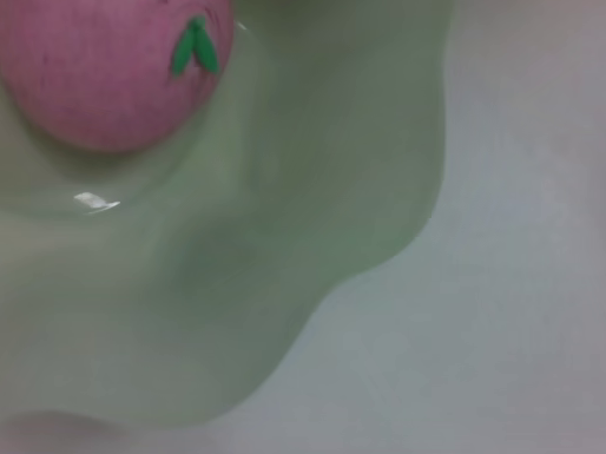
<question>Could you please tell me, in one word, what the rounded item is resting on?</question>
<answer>Dish</answer>
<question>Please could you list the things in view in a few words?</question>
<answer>Pink peach-like object, pale green dish, whitish surface</answer>
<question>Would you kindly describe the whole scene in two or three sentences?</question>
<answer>A pink, rounded peach-like object with two small green leaves sits on a pale green, glossy dish with a wavy edge. The dish rests on a plain, whitish surface. The view is close up and slightly blurry.</answer>
<question>point (199, 53) further from lens than point (420, 448)
Yes or no?</question>
<answer>No</answer>
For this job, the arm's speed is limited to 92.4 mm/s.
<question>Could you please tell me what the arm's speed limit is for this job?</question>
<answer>The arm's speed limit for this job is 92.4 mm/s.</answer>
